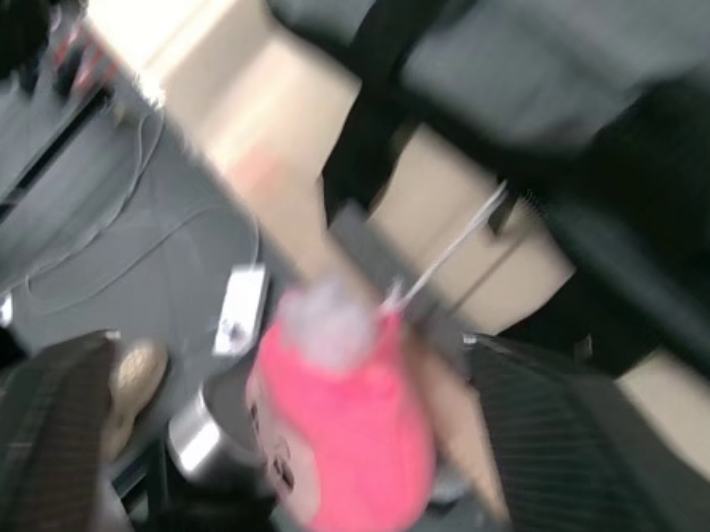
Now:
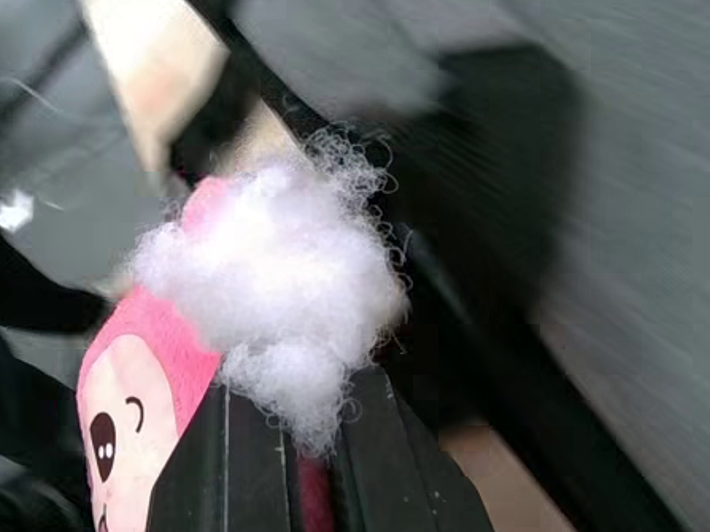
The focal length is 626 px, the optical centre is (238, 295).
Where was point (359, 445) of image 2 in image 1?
on the gripper
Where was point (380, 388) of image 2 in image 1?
on the gripper
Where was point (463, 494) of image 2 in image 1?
on the gripper
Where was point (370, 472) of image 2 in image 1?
on the gripper
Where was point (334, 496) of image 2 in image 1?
on the gripper
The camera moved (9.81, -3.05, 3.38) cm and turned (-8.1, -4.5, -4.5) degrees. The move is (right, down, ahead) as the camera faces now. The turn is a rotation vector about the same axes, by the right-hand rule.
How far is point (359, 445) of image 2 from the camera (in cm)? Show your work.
Match in image 1: it moves with the camera, so can't triangulate
Depth by eye ≈ 6.8 cm
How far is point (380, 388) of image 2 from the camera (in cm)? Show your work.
Match in image 1: it moves with the camera, so can't triangulate
Depth by eye ≈ 7.5 cm
